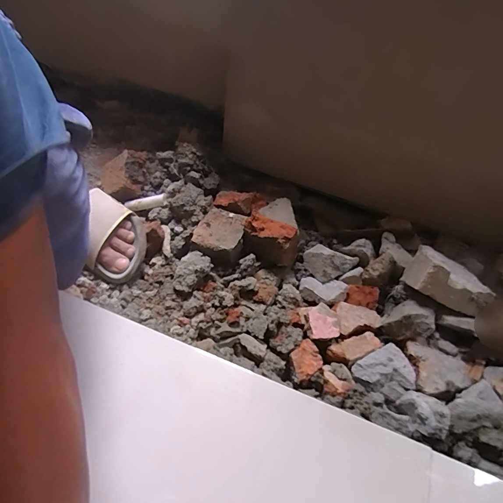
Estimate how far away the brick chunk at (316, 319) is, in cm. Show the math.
Endpoints: (319, 303), (329, 340)
Actual size ≈ 5.4 cm
Size in pixels = √((329 - 319)² + (340 - 303)²) = 38 px
Focal length ≈ 350 px
Depth = focal length × actual size / size in pixels = 350 × 5.4 / 38 = 49.7 cm
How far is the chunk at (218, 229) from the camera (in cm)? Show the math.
Endpoints: (196, 225), (241, 239)
Actual size ≈ 7.8 cm
Size in pixels = √((241 - 196)² + (239 - 225)²) = 47 px
Depth = focal length × actual size / size in pixels = 350 × 7.8 / 47 = 58.1 cm
